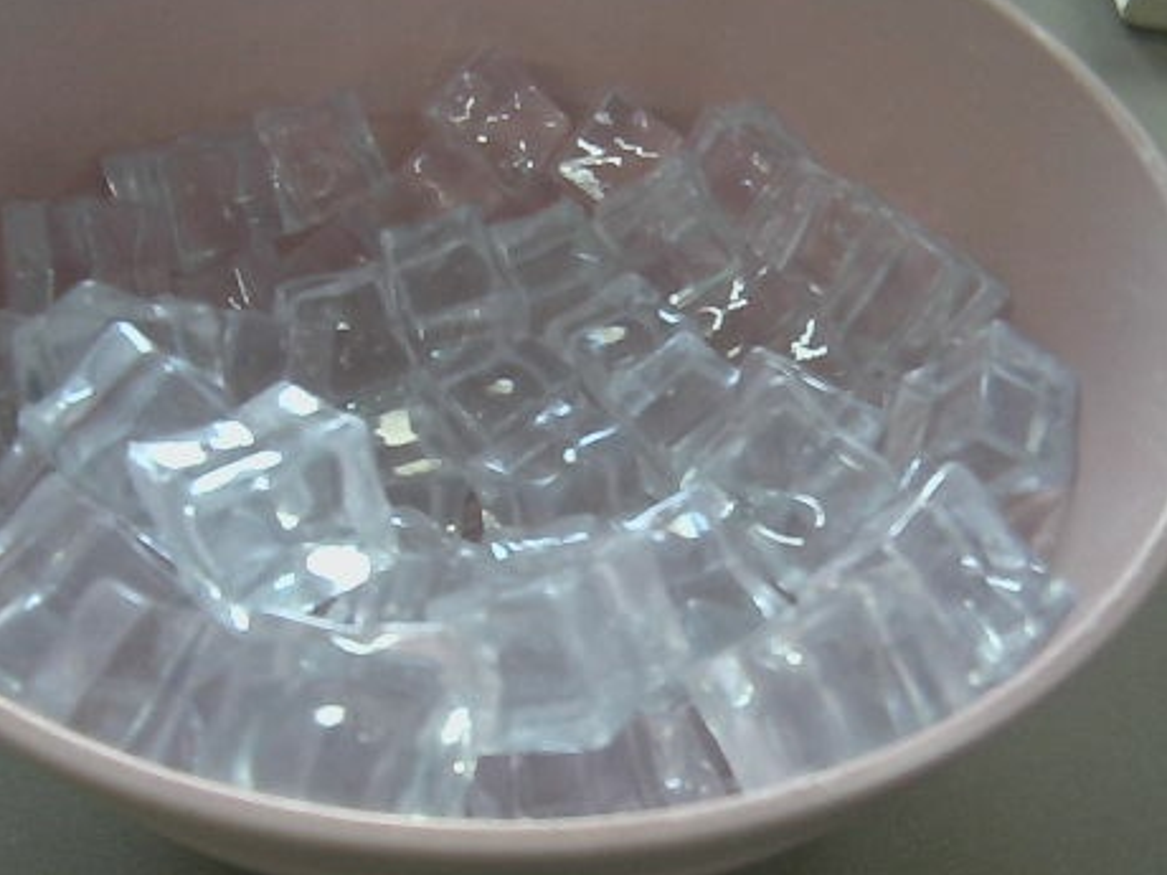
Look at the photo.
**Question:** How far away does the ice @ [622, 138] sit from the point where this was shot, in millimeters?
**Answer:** 231 millimeters.

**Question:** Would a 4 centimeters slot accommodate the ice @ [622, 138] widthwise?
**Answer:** Yes.

